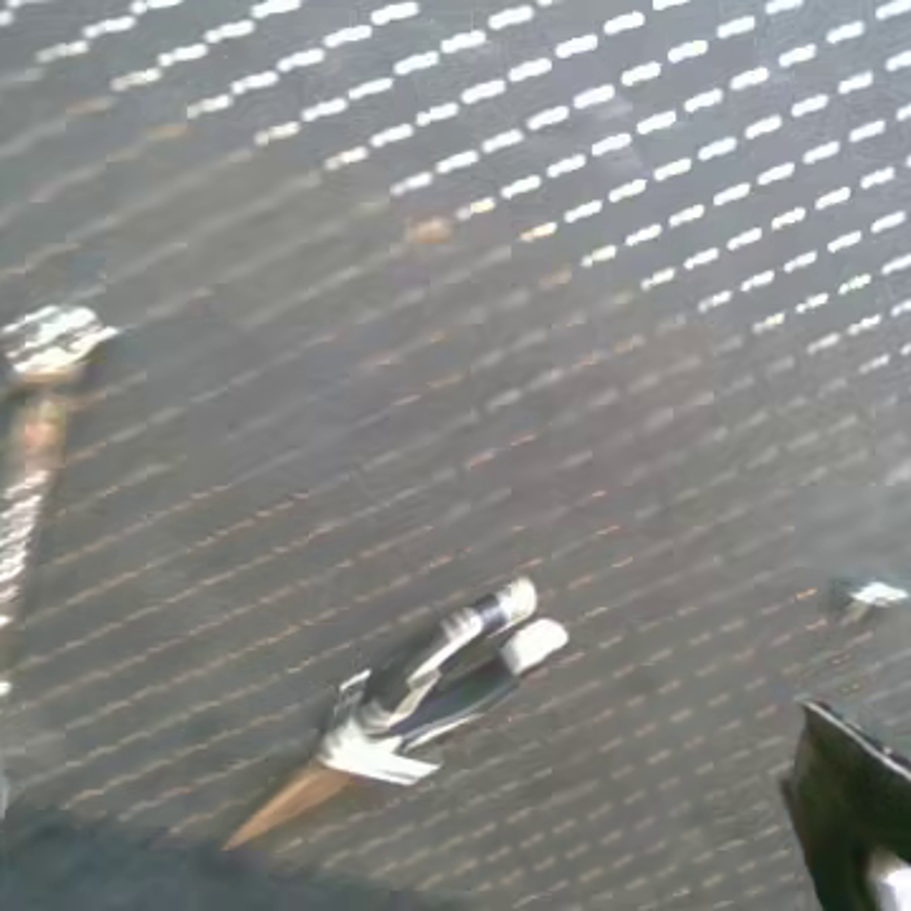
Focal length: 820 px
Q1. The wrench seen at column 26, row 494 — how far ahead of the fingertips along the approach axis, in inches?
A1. 8.2 inches.

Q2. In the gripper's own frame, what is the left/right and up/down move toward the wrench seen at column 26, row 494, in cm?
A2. Left by 14.3 centimeters, down by 8.1 centimeters.

